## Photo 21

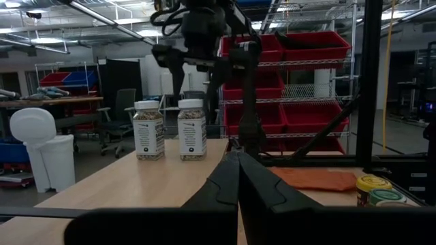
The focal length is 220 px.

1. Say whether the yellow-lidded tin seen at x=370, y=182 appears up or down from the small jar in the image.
Down.
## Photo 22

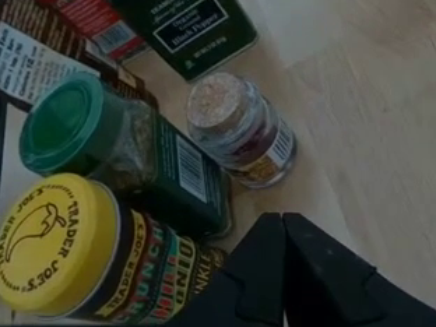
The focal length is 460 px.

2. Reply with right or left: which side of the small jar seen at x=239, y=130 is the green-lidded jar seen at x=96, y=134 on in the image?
Left.
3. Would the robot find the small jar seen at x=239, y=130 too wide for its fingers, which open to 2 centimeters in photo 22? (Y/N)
Y.
